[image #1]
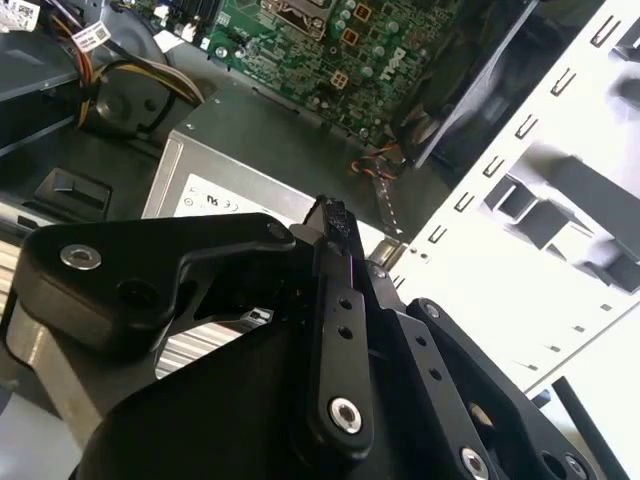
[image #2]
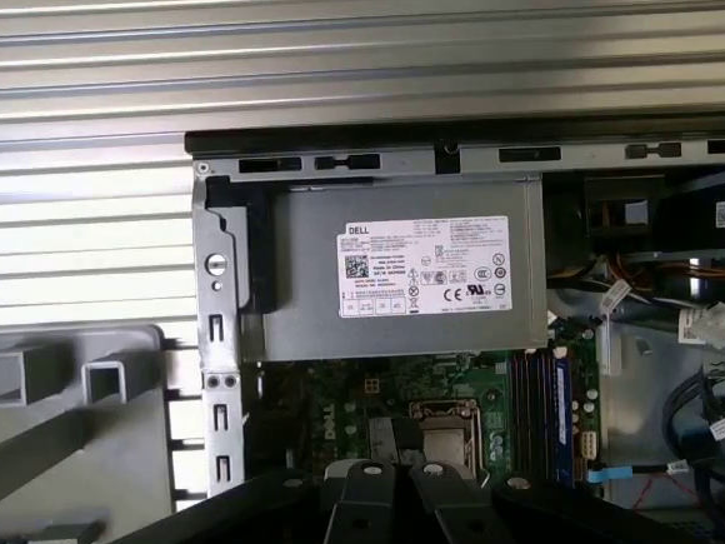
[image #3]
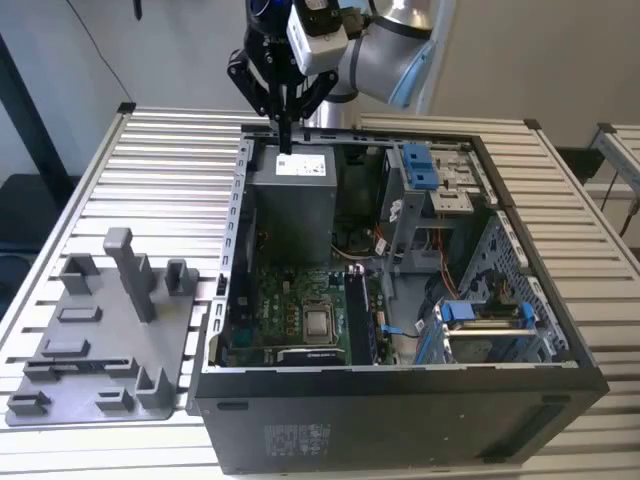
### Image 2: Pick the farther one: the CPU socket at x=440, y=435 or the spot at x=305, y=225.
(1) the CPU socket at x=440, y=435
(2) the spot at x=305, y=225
1

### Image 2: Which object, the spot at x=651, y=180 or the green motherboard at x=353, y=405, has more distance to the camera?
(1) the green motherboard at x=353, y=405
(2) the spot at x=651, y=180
1

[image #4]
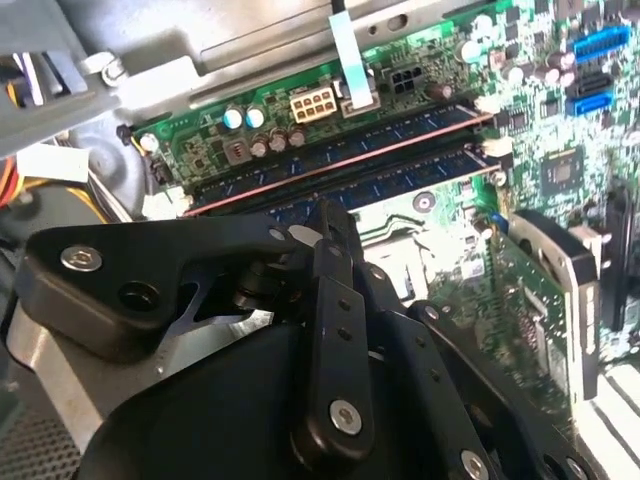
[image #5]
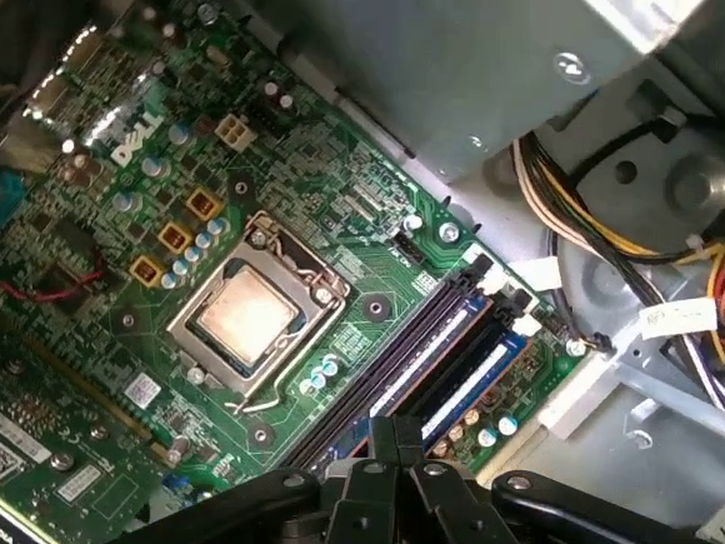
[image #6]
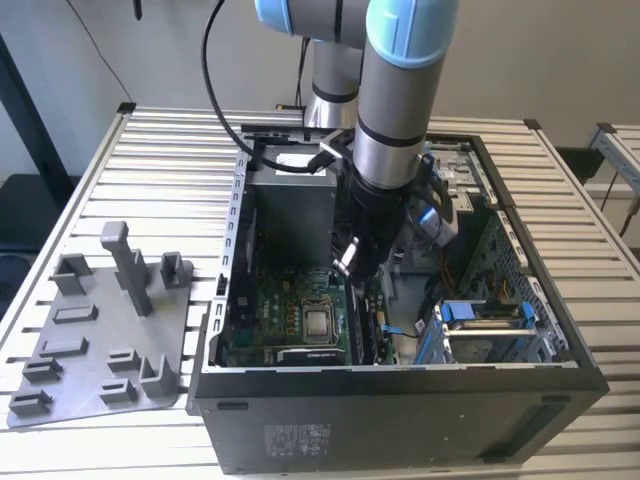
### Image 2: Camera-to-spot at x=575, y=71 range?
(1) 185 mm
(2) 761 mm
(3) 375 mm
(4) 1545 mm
3

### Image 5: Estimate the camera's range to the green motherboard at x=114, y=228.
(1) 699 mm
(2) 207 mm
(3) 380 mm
2

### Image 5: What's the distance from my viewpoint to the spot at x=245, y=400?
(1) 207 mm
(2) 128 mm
1

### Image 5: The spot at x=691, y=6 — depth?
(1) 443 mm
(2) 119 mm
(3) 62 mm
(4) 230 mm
3

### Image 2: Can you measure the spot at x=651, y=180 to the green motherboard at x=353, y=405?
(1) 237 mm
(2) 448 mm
1

